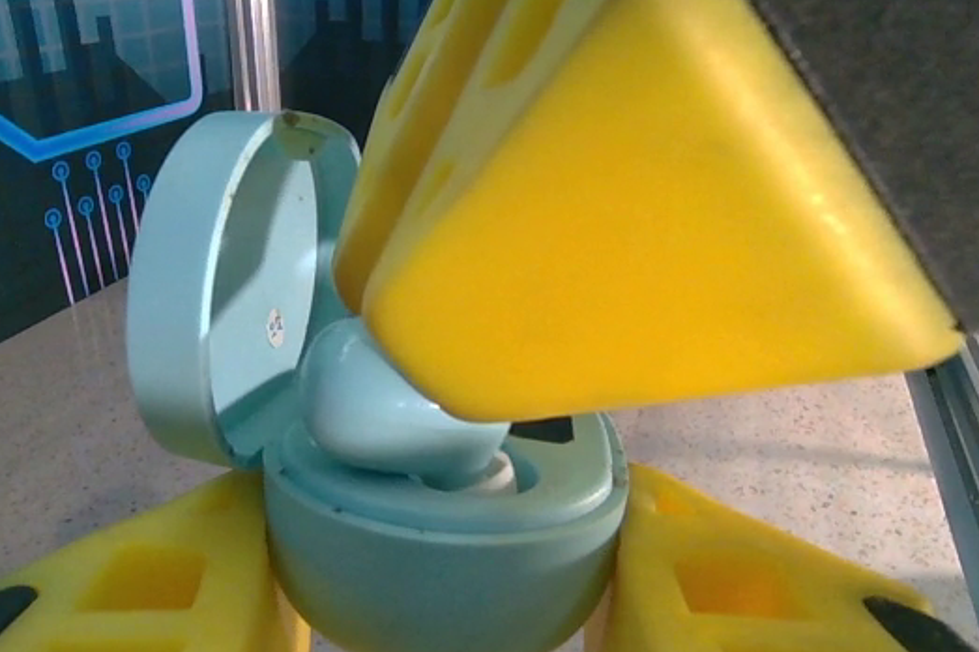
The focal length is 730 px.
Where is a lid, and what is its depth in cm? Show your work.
Pixel: (233, 295)
Endpoints: (225, 465), (251, 112)
Size in the image = √((251 - 225)² + (465 - 112)²) = 354 px
Real size ≈ 3.8 cm
Depth = focal length × real size / size in the image = 730 × 3.8 / 354 = 7.8 cm
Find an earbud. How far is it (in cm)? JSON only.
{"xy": [369, 418], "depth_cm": 6.7}
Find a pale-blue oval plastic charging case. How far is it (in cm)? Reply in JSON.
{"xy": [427, 581], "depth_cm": 6.3}
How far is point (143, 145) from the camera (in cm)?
72.7
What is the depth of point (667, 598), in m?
0.061
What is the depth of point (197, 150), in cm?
7.1
